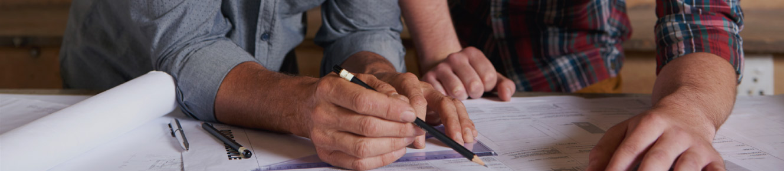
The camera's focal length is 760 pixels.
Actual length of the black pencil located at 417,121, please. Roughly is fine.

17 centimeters.

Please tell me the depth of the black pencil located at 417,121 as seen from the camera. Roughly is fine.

70 centimeters.

